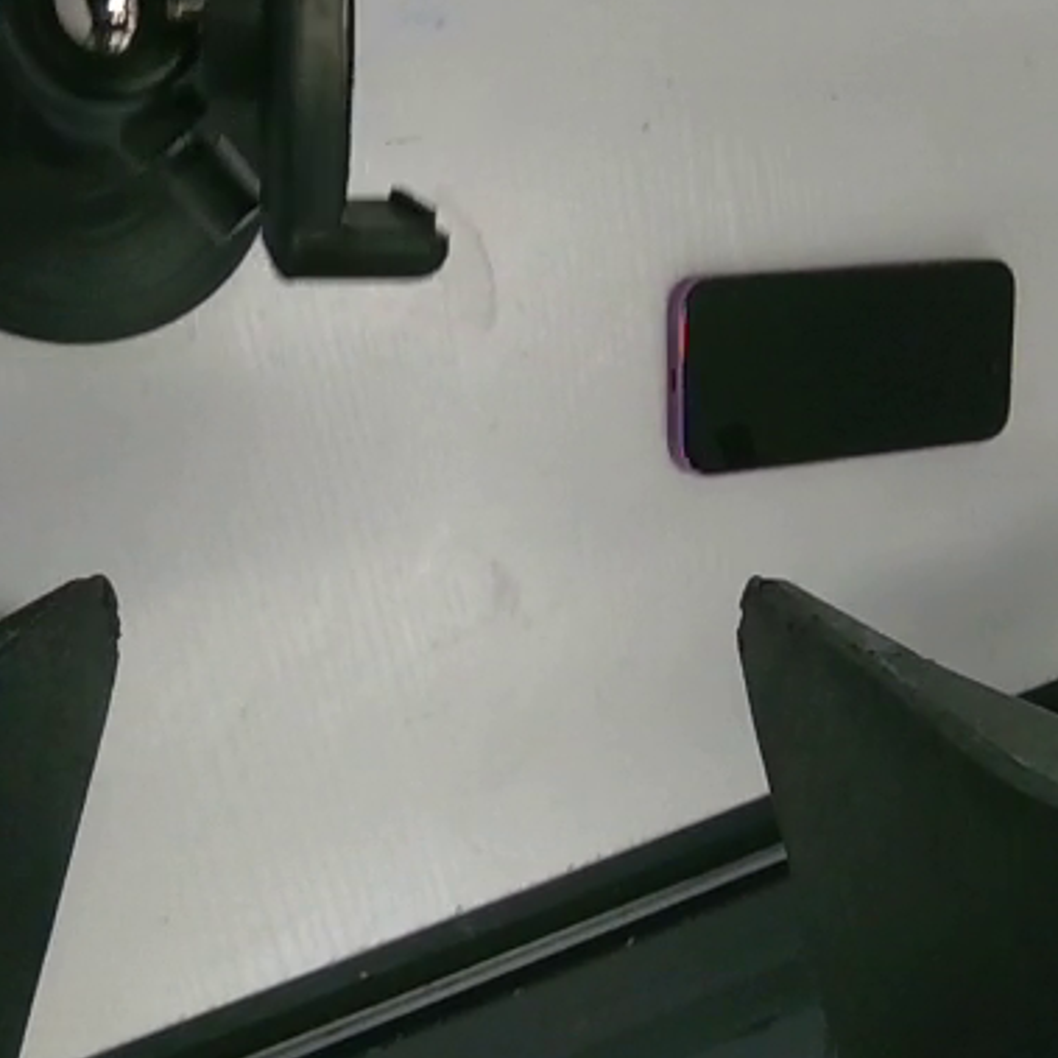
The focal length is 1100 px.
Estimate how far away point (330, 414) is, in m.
0.34
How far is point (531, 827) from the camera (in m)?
0.40
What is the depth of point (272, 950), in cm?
37.3
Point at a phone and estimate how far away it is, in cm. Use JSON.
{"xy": [844, 361], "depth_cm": 39.7}
